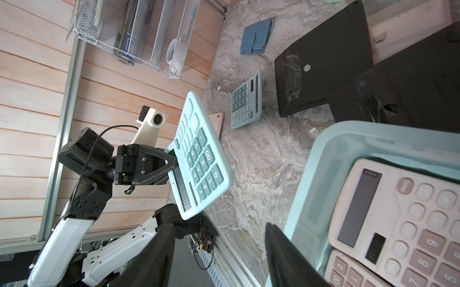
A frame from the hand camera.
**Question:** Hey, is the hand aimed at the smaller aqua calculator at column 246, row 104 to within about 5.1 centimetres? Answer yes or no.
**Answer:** No.

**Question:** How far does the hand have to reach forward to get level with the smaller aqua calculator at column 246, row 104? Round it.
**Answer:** 39 centimetres.

